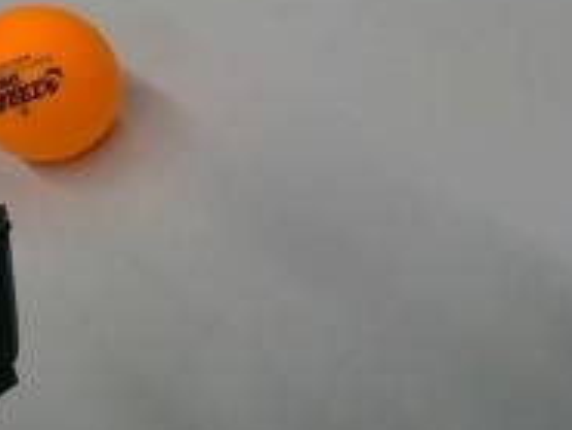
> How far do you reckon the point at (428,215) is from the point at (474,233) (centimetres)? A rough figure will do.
1 cm
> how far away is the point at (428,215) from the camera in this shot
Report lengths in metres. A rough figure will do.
0.16 m
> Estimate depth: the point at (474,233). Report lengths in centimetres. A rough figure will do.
16 cm
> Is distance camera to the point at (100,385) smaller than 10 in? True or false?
true
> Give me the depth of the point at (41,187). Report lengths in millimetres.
176 mm
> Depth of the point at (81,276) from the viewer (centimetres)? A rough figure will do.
16 cm
